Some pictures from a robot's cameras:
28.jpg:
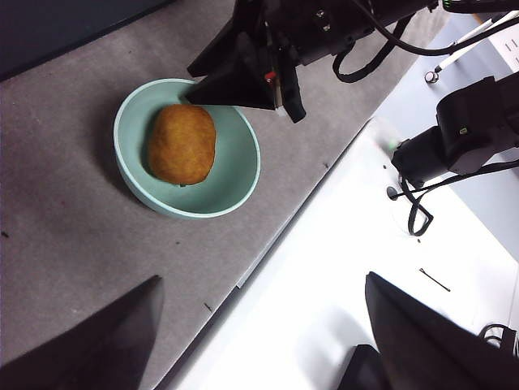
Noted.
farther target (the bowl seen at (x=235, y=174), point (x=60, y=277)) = the bowl seen at (x=235, y=174)
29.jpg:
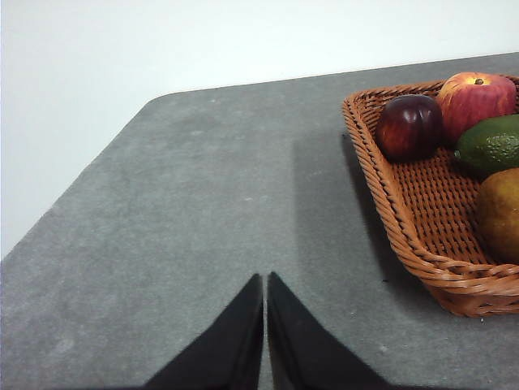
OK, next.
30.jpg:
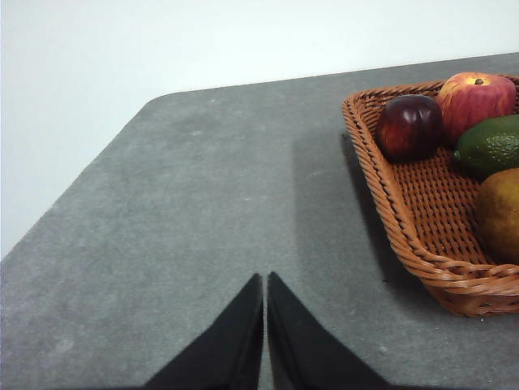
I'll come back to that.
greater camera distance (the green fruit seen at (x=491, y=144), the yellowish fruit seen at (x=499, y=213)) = the green fruit
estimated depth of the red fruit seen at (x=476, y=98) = 0.336m
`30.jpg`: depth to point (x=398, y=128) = 0.345m
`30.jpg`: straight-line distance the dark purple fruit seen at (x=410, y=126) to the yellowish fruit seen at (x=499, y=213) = 0.130m
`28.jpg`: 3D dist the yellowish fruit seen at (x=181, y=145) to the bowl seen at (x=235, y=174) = 0.060m
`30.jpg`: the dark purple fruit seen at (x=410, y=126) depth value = 0.340m
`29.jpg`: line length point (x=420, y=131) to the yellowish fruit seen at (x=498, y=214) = 0.127m
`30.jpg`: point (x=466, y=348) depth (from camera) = 0.215m
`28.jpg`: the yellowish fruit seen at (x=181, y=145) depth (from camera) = 0.293m
